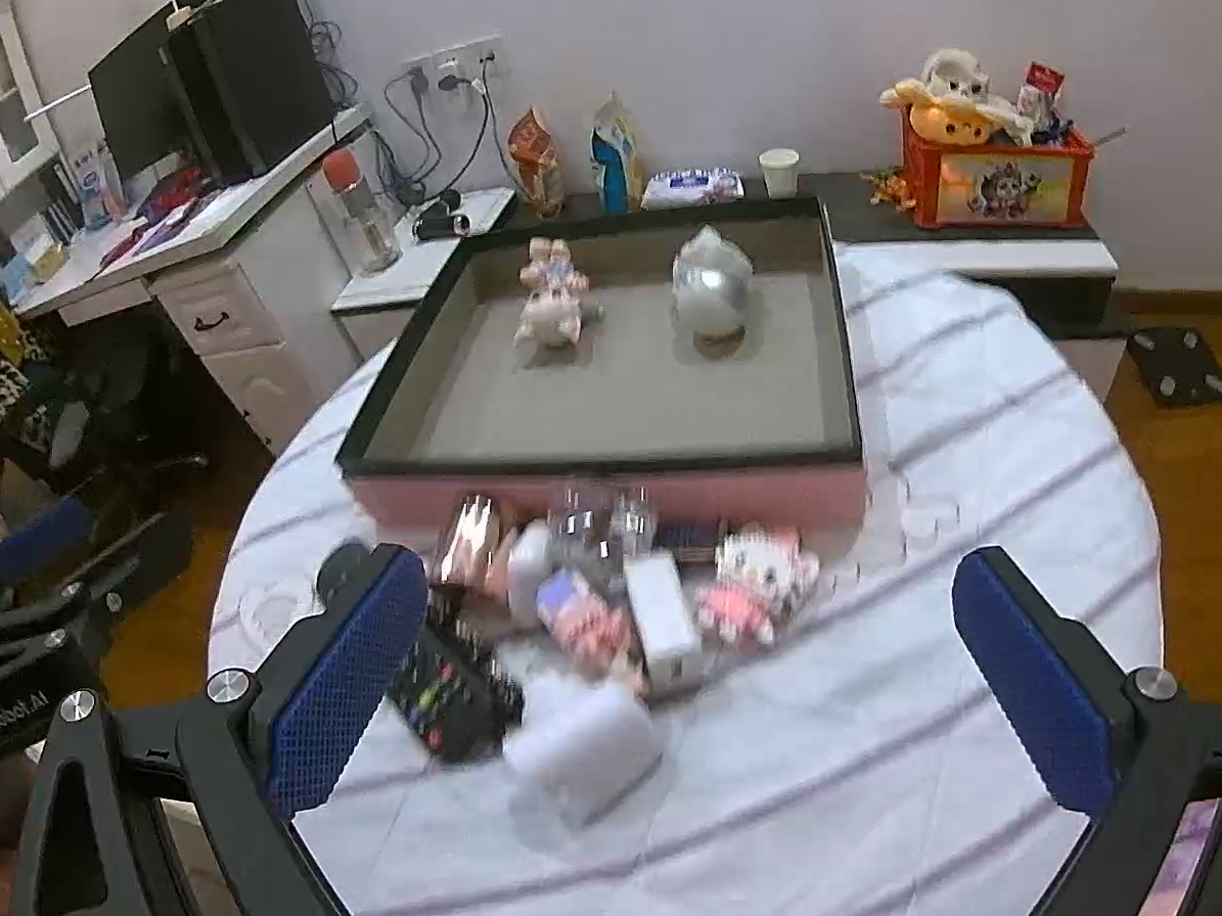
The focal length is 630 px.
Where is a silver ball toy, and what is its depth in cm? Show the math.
Location: (714, 287)
Edge pixels: (672, 287), (751, 287)
Span in pixels = 751 - 672 = 79 px
Real span ~ 5.0 cm
Distance = focal length * real span / span in pixels = 630 * 5.0 / 79 = 39.9 cm
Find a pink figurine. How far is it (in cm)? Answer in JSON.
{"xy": [550, 308], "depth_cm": 41.2}
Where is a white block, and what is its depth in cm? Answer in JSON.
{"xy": [586, 758], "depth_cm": 20.0}
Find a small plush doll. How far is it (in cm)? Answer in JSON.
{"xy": [760, 584], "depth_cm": 26.0}
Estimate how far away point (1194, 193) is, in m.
1.090
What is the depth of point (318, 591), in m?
0.305
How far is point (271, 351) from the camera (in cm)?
101.1
